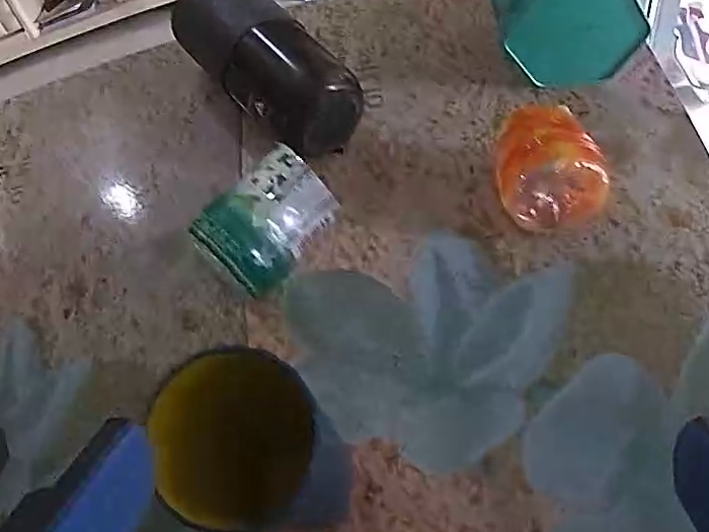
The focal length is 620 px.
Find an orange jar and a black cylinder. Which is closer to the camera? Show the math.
Orange jar: pixel (550, 169), depth ≈ 33.7 cm
Black cylinder: pixel (229, 27), depth ≈ 41.1 cm
Depths: 33.7 < 41.1
Closer: orange jar
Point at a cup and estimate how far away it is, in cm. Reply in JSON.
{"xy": [251, 406], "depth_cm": 26.8}
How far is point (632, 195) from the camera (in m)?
0.39
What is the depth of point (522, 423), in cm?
32.8
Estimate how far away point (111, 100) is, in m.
0.50
